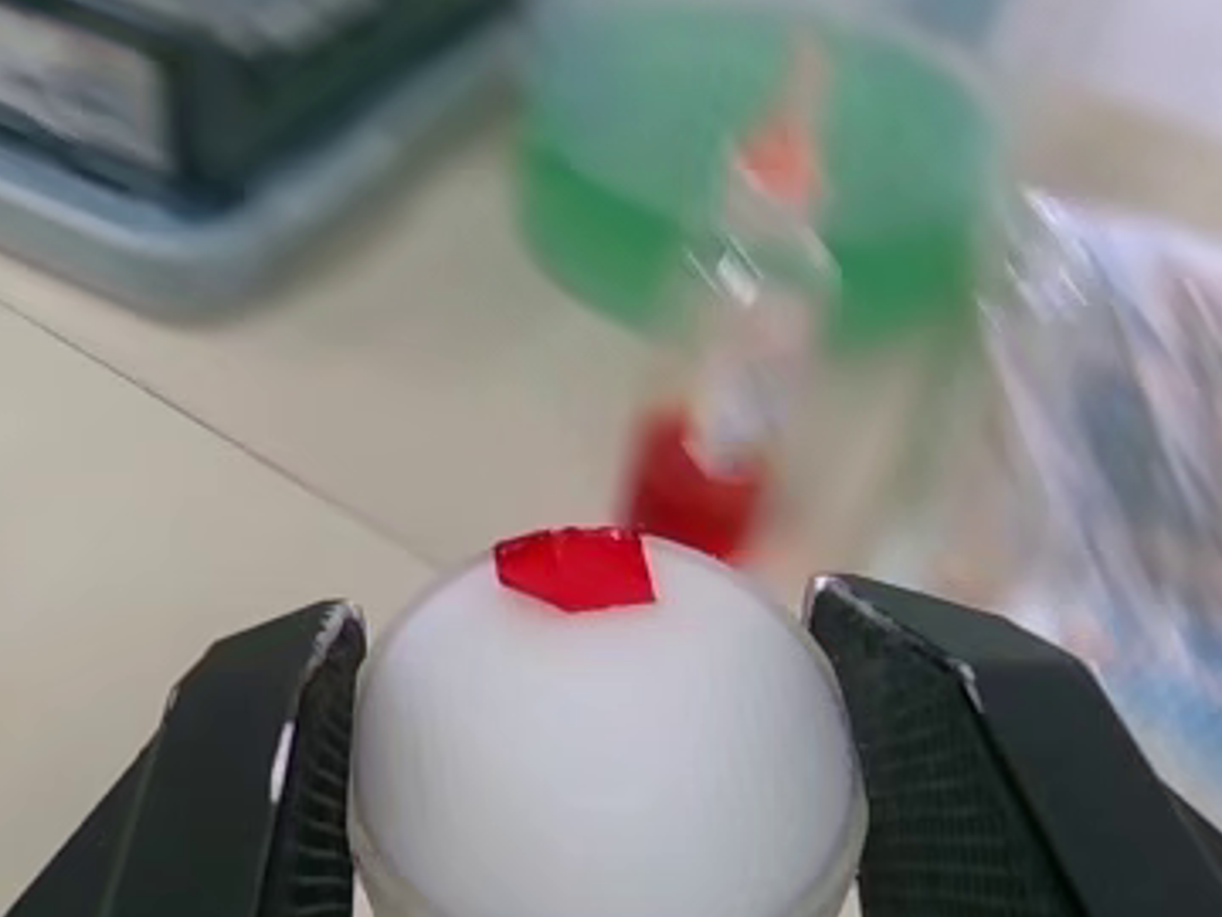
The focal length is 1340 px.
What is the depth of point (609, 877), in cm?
8.3
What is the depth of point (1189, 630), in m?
0.31
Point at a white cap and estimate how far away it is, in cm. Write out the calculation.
Position in the image: (609, 789)
Edges: (354, 820), (863, 820)
Size in pixels = 863 - 354 = 509 px
True size ≈ 3.4 cm
Depth = focal length · true size / size in pixels = 1340 · 3.4 / 509 = 9.0 cm
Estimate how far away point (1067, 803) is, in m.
0.07
